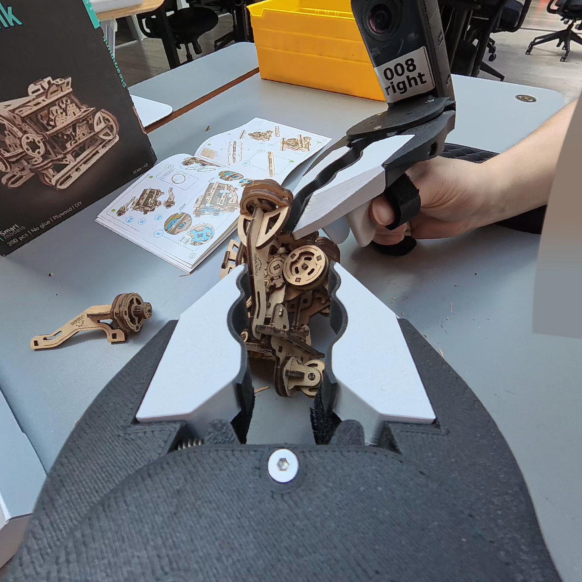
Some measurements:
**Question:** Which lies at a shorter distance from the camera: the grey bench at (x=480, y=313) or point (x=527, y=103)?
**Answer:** grey bench at (x=480, y=313)

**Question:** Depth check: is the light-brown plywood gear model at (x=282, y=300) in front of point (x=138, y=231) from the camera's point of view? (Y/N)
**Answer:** Y

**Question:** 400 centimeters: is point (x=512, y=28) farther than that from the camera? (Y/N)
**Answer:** N

